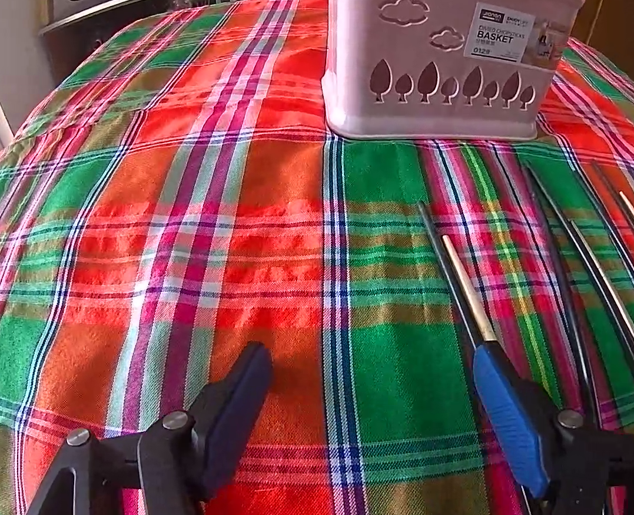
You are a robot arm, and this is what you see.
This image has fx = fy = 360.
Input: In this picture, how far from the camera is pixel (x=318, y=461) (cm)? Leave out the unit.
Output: 10.5
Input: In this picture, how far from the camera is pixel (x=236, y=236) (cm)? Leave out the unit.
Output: 16.0
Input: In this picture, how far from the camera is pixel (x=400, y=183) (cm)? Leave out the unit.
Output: 17.8
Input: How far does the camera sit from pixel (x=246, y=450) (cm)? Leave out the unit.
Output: 10.8
